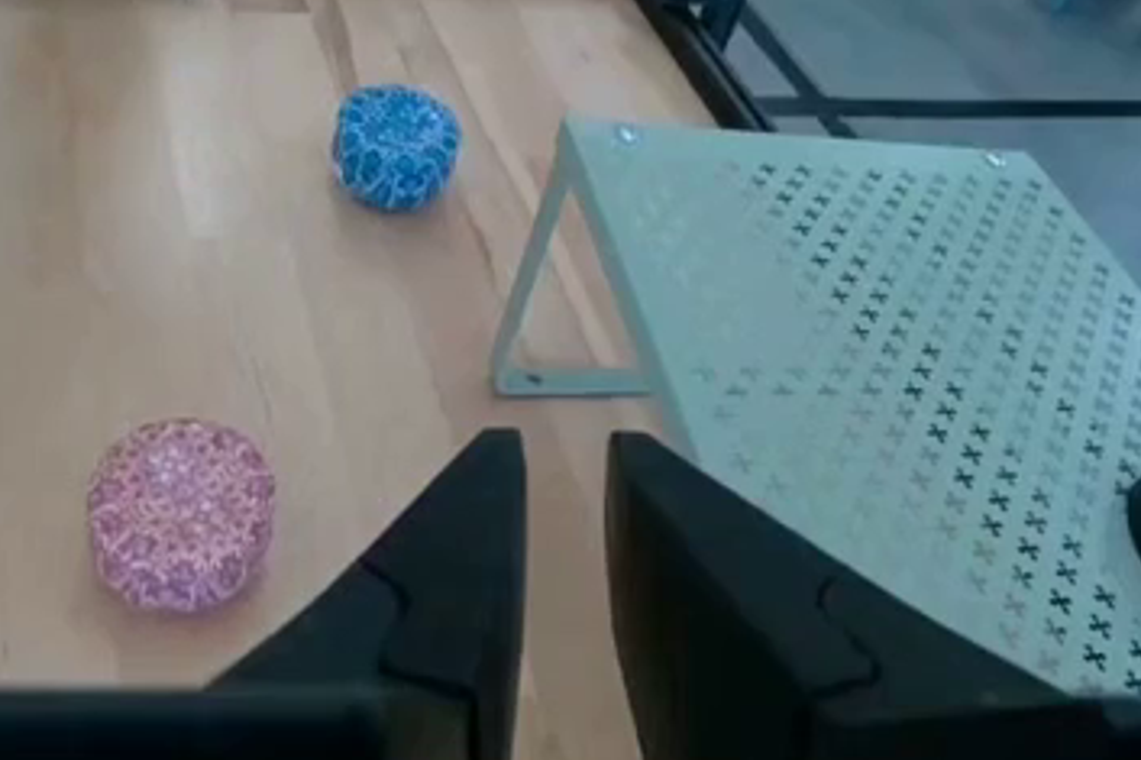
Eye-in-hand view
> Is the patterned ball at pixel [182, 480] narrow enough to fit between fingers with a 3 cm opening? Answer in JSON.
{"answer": false}
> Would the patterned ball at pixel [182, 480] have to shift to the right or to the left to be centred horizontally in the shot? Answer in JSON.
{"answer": "right"}
